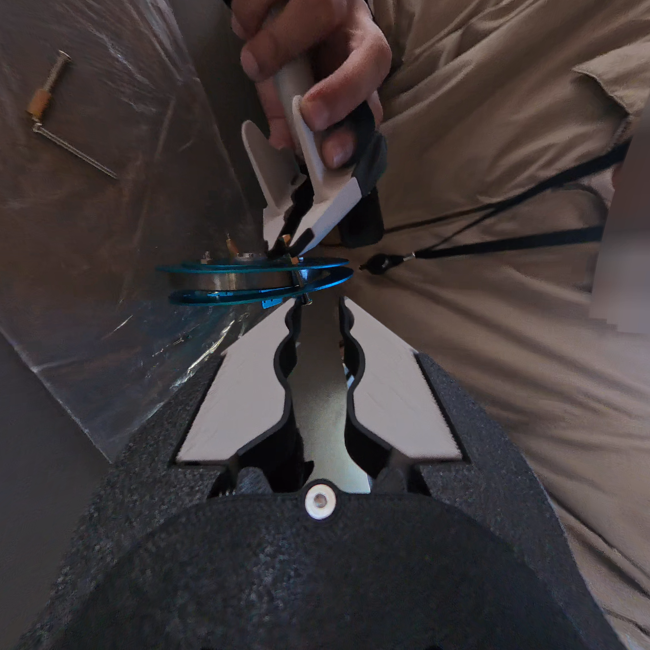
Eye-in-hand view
nearest to cam (the point at (142, 211)|the point at (578, 26)) - The point at (142, 211)
real distance the point at (309, 311) to the point at (578, 26) - 331mm
depth reading for the point at (50, 497) - 148mm
the point at (50, 497) / the point at (42, 545) distance - 25mm
